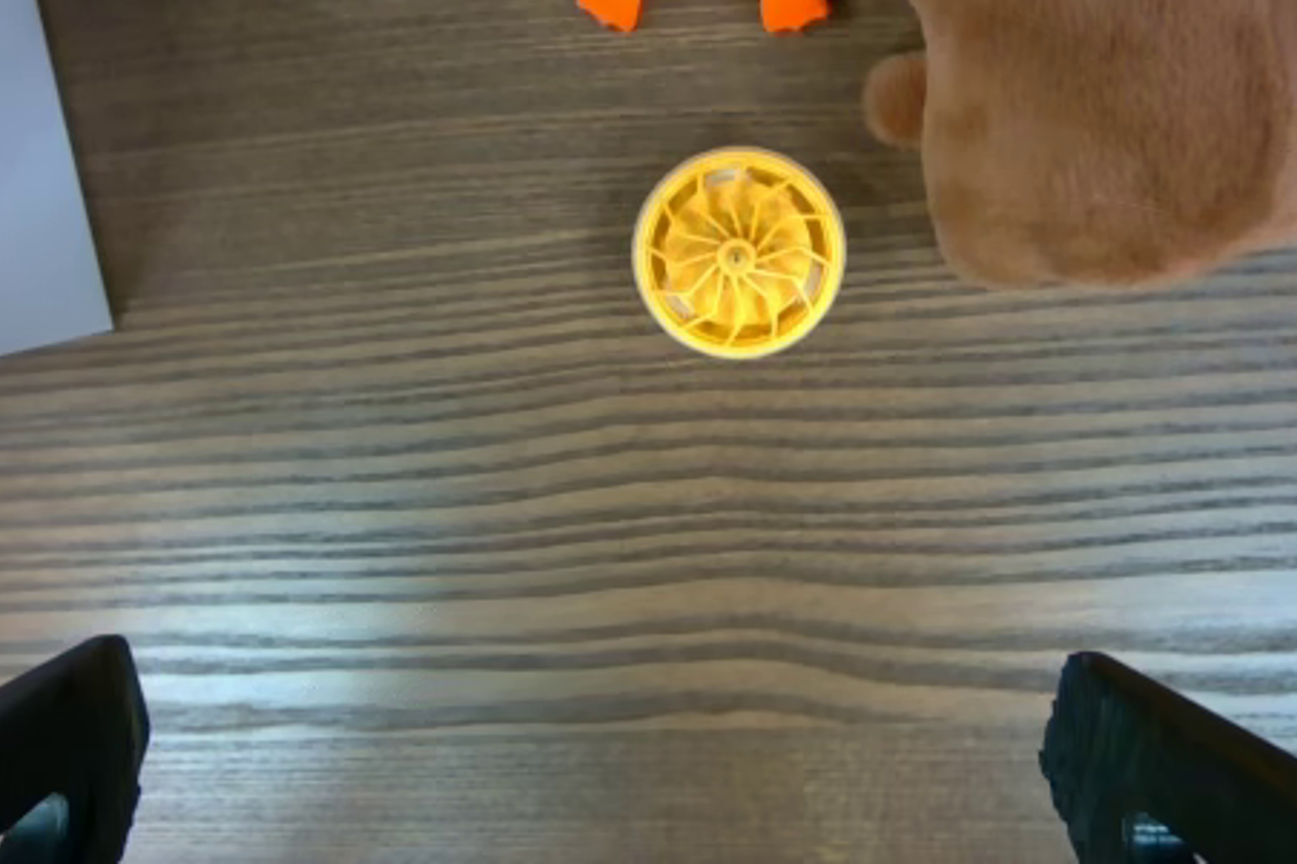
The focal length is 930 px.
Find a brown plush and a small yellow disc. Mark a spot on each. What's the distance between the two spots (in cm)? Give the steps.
Brown plush: pixel (1157, 101), depth ≈ 16.1 cm
Small yellow disc: pixel (738, 236), depth ≈ 22.5 cm
Offset in the image plane ≈ 6.7 cm
Depth offset = 22.5 − 16.1 = 6.4 cm
Distance = √(offset in the image plane² + depth offset²) = √(6.7² + 6.4²) = 9.3 cm
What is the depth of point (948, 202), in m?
0.209
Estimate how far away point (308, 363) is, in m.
0.271
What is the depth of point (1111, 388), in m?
0.242
